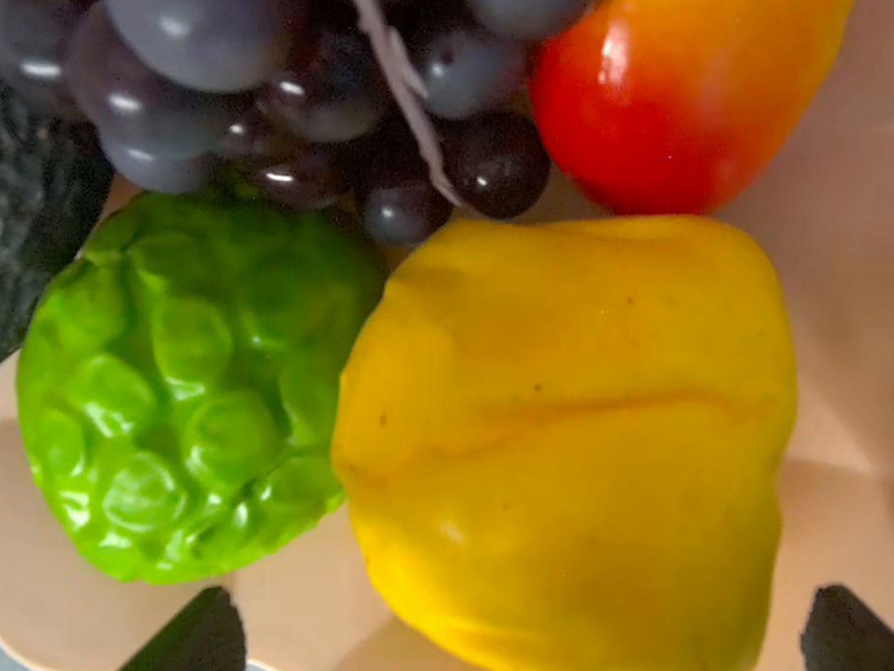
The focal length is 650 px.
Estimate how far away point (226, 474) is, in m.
0.10
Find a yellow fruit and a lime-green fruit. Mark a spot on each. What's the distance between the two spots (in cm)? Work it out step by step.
Yellow fruit: at (570, 387), depth: about 8.3 cm
Lime-green fruit: at (194, 332), depth: about 9.9 cm
Difference in the image plane: about 5.7 cm
Depth difference = 9.9 - 8.3 = 1.6 cm
Total distance = sqrt(difference in the image plane^2 + depth difference^2) = sqrt(5.7^2 + 1.6^2) = 5.9 cm
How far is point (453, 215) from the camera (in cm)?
10.6
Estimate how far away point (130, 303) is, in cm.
10.0
